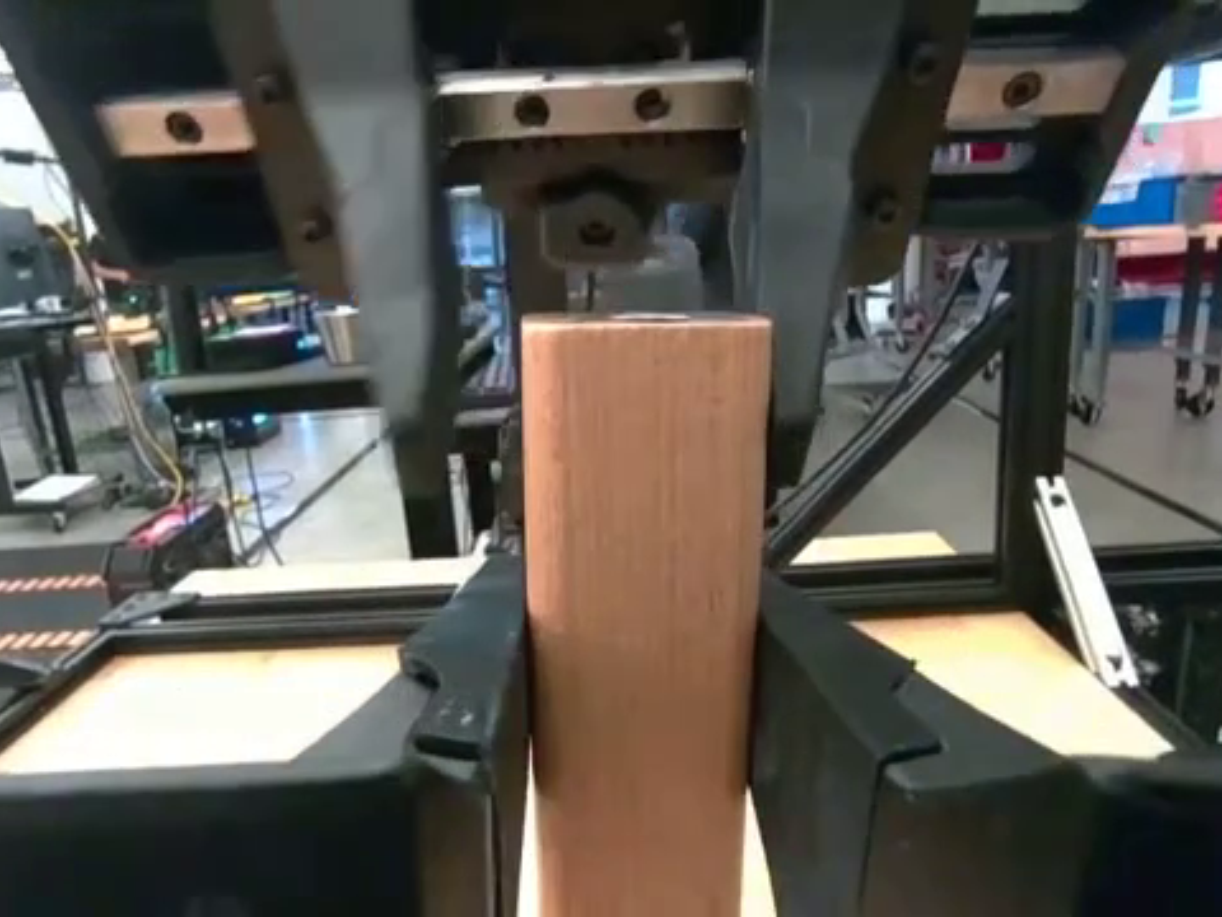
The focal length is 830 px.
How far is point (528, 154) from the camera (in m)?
0.15
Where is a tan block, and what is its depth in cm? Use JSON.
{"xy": [640, 510], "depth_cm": 8.7}
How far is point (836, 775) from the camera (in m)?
0.07
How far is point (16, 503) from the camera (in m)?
3.76
